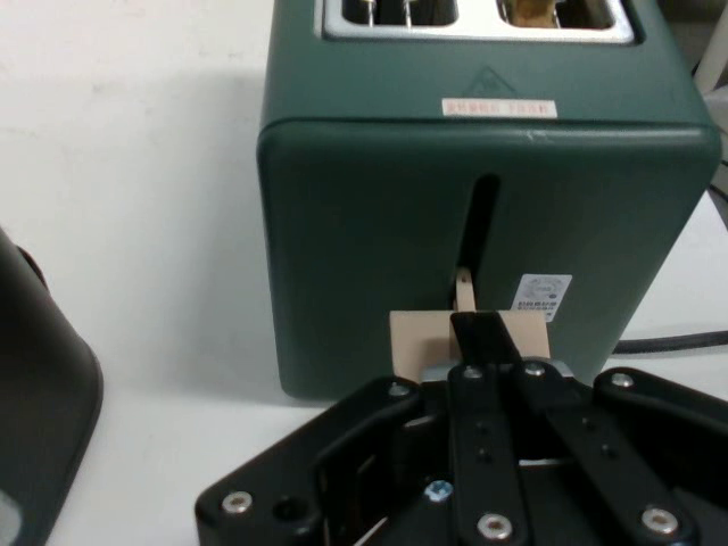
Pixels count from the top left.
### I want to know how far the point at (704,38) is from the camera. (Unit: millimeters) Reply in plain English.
The camera is separated from the point at (704,38) by 1475mm.

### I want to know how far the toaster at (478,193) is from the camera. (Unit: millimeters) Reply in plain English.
The camera is separated from the toaster at (478,193) by 201mm.

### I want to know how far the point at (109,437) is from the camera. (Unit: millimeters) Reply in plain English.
The camera is separated from the point at (109,437) by 298mm.

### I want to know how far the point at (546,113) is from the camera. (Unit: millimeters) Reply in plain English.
The camera is separated from the point at (546,113) by 188mm.

